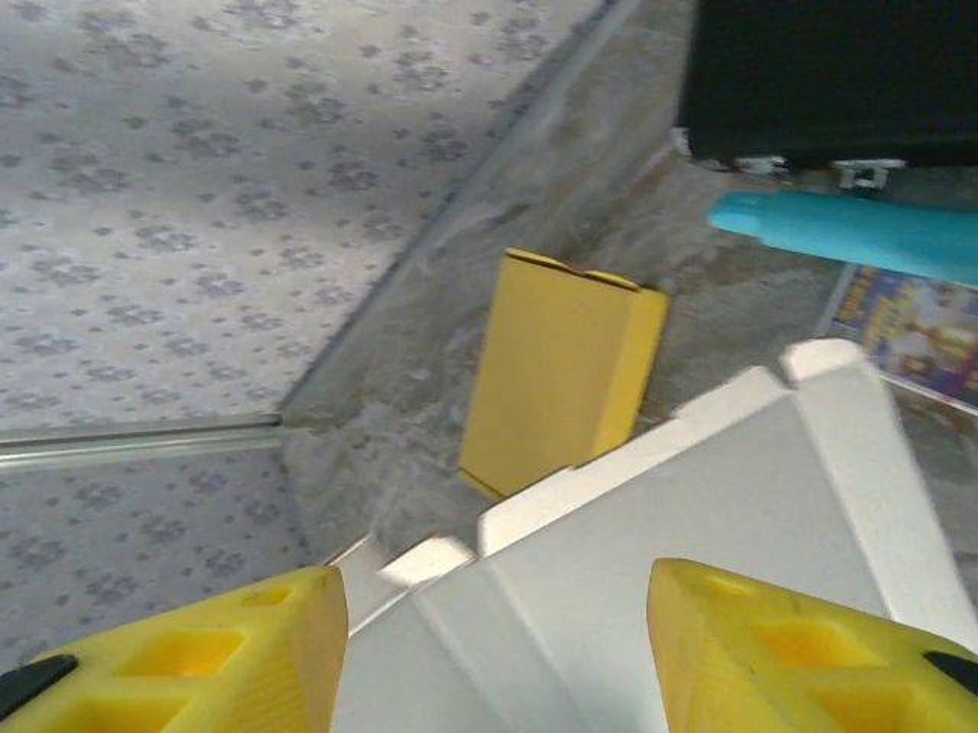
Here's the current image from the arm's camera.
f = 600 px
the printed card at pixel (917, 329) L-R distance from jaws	8.7 inches to the right
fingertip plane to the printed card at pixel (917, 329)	8.5 inches
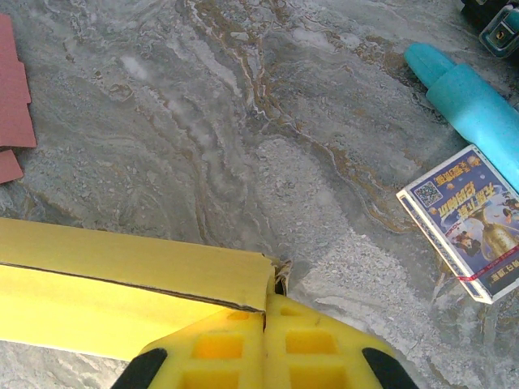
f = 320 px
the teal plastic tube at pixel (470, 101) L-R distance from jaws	5.6 inches to the right
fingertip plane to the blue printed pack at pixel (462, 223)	4.3 inches
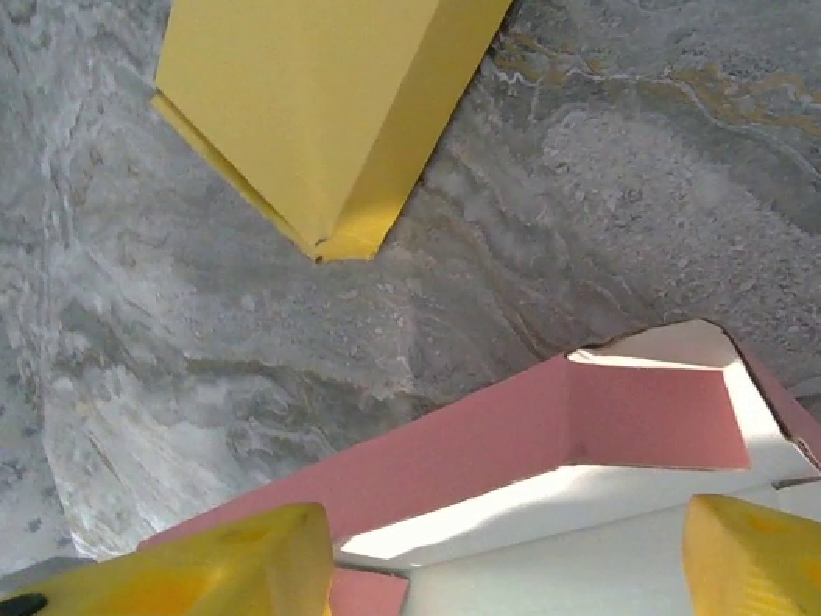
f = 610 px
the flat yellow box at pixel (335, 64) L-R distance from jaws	2.5 inches to the left
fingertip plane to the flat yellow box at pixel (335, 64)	7.1 inches
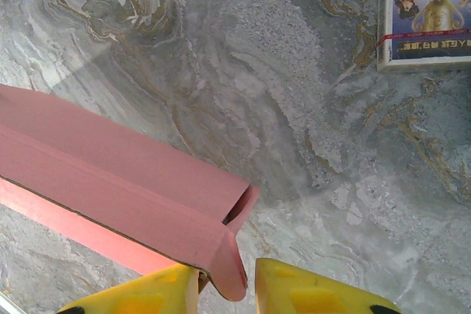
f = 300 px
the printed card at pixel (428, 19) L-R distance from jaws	5.1 inches to the right
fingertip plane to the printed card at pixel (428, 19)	5.5 inches
